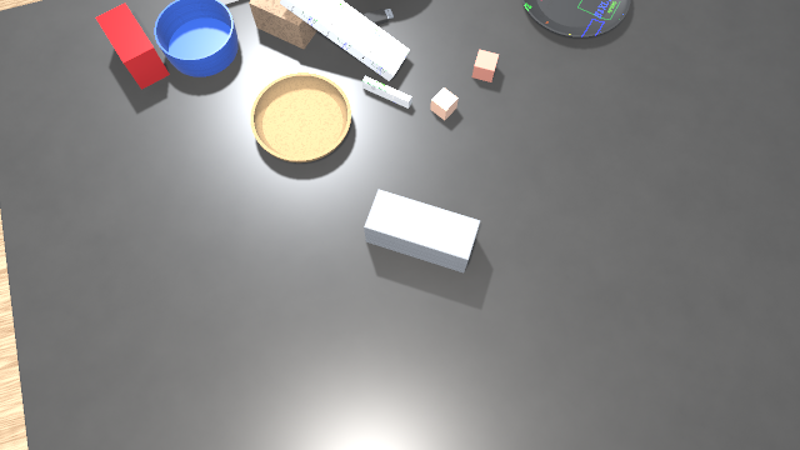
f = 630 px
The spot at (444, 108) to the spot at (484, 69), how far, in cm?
8
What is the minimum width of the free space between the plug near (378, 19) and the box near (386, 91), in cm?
9
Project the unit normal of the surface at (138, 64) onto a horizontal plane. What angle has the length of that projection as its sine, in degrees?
89
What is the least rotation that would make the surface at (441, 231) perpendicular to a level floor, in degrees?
90
